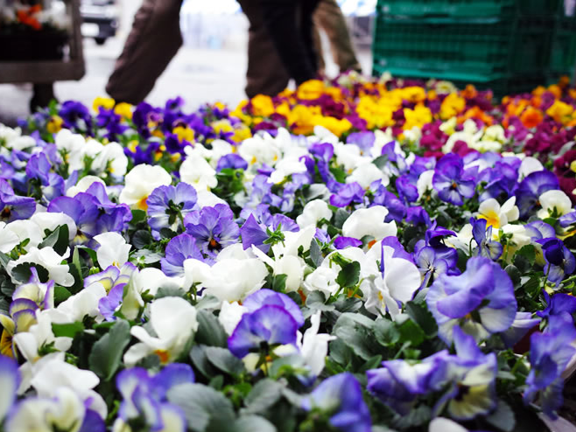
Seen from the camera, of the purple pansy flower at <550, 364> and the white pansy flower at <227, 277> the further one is the white pansy flower.
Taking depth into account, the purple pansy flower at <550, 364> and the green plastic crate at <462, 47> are 1759 millimetres apart.
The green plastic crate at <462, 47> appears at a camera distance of 2097 millimetres.
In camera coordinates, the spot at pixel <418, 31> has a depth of 2231 millimetres.
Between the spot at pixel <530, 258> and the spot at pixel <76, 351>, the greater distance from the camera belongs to the spot at pixel <530, 258>.
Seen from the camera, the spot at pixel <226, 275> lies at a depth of 531 millimetres.
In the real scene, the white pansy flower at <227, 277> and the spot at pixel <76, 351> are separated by 104 millimetres, point to point.
